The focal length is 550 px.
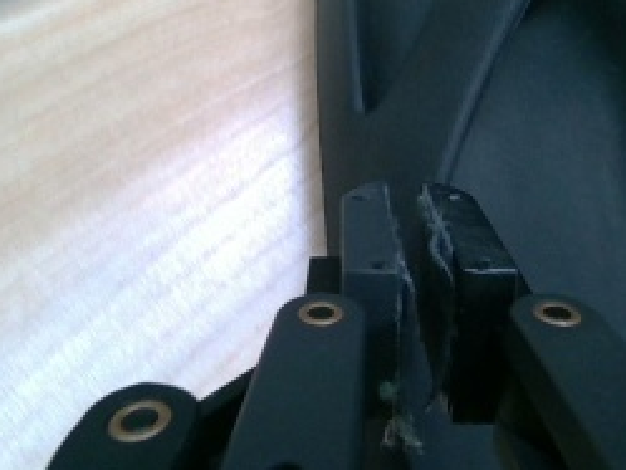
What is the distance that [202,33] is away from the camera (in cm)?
17.1

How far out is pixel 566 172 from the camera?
166 mm

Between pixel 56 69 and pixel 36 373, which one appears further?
pixel 56 69

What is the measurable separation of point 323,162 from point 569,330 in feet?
0.334

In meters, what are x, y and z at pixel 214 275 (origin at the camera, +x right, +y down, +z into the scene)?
(-0.025, 0.010, 0.146)

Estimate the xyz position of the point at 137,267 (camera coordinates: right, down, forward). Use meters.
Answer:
(-0.045, 0.008, 0.143)

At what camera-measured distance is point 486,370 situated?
79 millimetres

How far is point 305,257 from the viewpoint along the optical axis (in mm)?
151

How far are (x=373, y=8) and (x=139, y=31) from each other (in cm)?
7.1

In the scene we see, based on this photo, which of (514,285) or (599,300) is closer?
(514,285)

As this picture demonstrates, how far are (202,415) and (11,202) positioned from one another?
0.351ft

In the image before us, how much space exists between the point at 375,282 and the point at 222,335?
72mm

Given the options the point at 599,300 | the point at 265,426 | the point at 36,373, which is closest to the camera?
the point at 265,426

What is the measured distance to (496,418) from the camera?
78 mm

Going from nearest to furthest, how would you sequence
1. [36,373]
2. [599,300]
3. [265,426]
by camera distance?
1. [265,426]
2. [36,373]
3. [599,300]

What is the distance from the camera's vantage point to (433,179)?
0.353 ft

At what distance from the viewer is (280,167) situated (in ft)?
0.524

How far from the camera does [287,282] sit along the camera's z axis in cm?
14.8

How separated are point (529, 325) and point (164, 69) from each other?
0.441ft

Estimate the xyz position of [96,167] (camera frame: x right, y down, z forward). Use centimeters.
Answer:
(-5.8, -1.8, 15.1)

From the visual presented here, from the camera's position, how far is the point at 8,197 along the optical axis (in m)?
0.144

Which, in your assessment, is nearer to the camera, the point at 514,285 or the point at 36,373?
the point at 514,285

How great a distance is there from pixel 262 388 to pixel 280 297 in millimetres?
85
